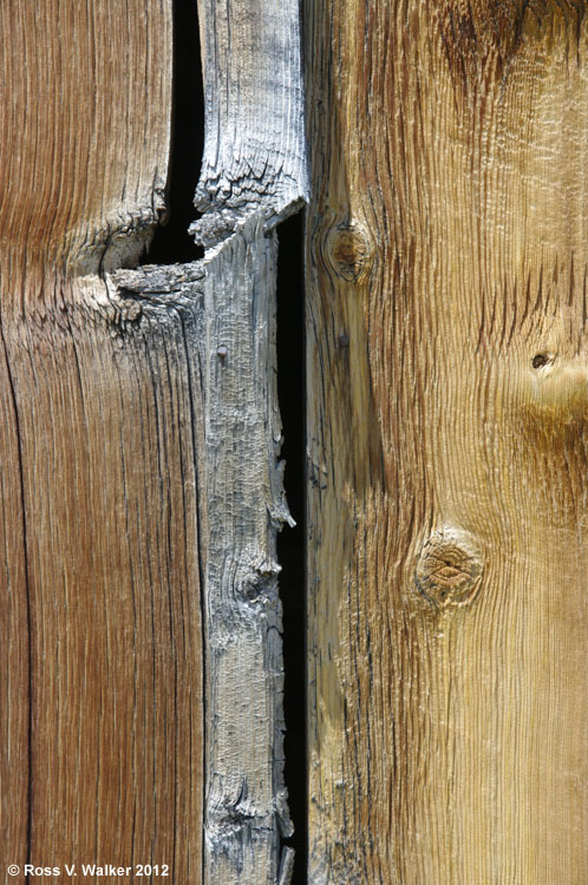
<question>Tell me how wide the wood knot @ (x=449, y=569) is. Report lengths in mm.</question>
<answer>Around 27 mm.</answer>
